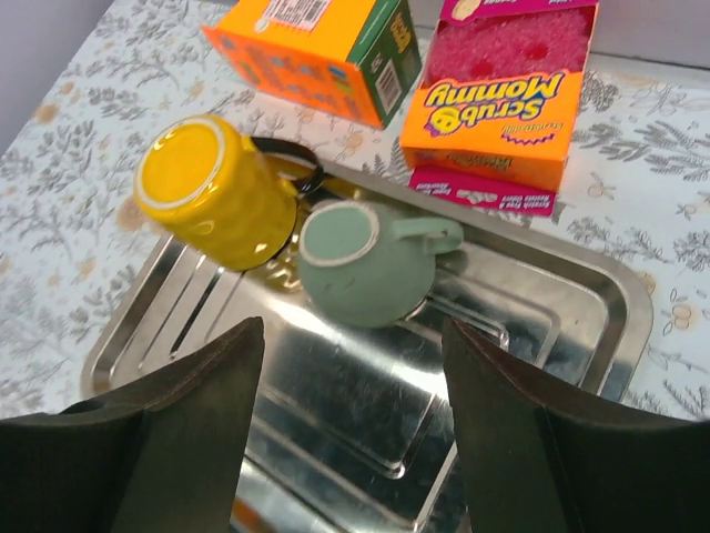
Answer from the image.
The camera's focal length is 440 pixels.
Along the image's horizontal, which way should someone push the yellow mug at [205, 182] to move it toward the green mug at [366, 258], left or right? -> Right
To separate the green mug at [366, 258] from the yellow mug at [205, 182] by inserting the gripper between them, on which side of the yellow mug at [205, 182] does it enter in the image, right or left? -> Right
